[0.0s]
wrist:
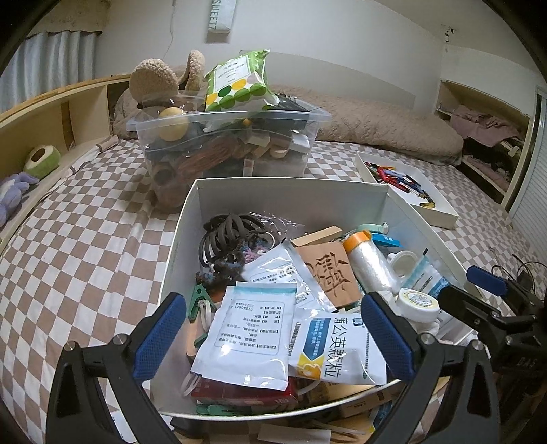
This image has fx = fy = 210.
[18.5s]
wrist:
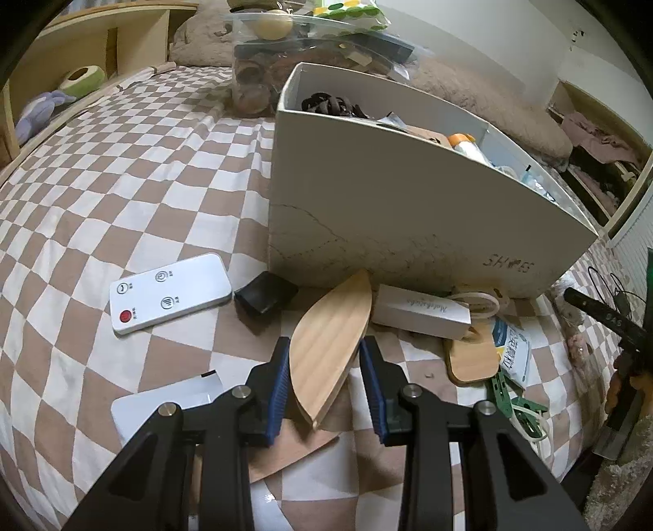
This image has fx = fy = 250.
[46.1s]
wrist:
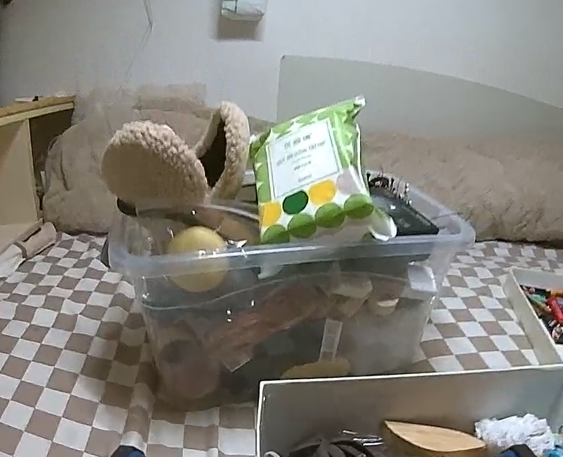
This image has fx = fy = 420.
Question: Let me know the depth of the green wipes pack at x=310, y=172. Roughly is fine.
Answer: The green wipes pack at x=310, y=172 appears at a camera distance of 0.38m.

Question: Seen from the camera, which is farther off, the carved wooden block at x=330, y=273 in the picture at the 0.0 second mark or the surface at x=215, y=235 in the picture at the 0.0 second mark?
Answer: Of the carved wooden block at x=330, y=273 in the picture at the 0.0 second mark and the surface at x=215, y=235 in the picture at the 0.0 second mark, the camera is farther from the surface at x=215, y=235 in the picture at the 0.0 second mark.

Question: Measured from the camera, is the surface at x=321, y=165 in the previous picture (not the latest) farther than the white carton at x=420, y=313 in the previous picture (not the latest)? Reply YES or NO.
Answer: NO.

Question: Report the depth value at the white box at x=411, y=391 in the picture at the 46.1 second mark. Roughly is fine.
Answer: The range from the camera to the white box at x=411, y=391 in the picture at the 46.1 second mark is 0.31m.

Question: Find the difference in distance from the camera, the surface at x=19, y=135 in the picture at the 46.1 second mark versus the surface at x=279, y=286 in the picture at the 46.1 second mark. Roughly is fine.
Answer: The difference in camera distance, the surface at x=19, y=135 in the picture at the 46.1 second mark minus the surface at x=279, y=286 in the picture at the 46.1 second mark, is 0.40m.

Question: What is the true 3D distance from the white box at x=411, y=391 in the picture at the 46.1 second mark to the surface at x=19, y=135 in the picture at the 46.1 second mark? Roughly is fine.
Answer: Going straight from the white box at x=411, y=391 in the picture at the 46.1 second mark to the surface at x=19, y=135 in the picture at the 46.1 second mark covers 0.93m.

